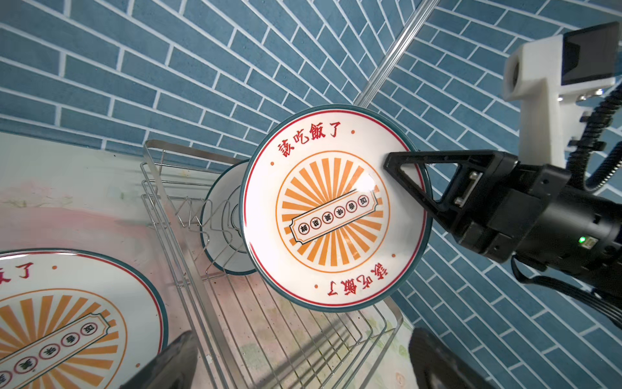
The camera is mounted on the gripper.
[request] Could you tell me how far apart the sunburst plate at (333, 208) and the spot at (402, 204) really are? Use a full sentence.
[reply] The distance separating the sunburst plate at (333, 208) and the spot at (402, 204) is roughly 6.4 centimeters.
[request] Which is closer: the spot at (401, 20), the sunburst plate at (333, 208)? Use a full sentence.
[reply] Measured from the camera, the closer of the spot at (401, 20) and the sunburst plate at (333, 208) is the sunburst plate at (333, 208).
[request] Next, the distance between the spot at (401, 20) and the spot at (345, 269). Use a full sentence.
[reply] The spot at (345, 269) lies at a distance from the spot at (401, 20) of about 78.0 centimeters.
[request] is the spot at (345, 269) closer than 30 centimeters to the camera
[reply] Yes.
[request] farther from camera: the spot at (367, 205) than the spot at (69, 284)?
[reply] No.
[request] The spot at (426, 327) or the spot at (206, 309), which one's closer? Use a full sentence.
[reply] Of the spot at (206, 309) and the spot at (426, 327), the one in front from the camera's view is the spot at (206, 309).
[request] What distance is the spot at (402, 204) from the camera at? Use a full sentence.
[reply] From the viewpoint of this photo, the spot at (402, 204) is 19.9 centimeters away.
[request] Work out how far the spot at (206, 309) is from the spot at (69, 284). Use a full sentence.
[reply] The distance from the spot at (206, 309) to the spot at (69, 284) is 16.7 centimeters.
